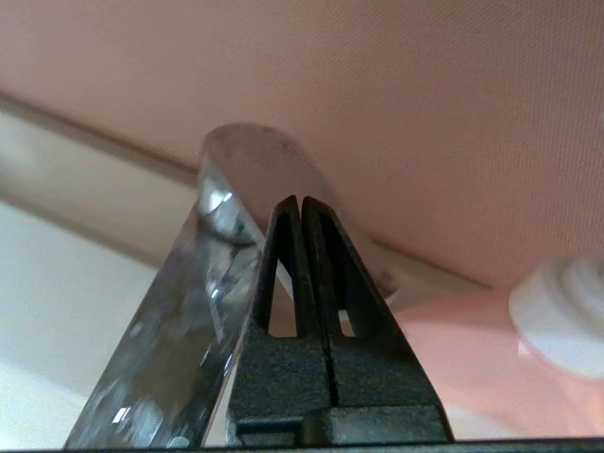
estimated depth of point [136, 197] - 28.5cm
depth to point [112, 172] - 28.3cm
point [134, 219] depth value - 28.7cm
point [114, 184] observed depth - 28.5cm
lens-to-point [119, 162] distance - 28.1cm
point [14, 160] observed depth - 29.2cm
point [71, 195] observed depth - 29.1cm
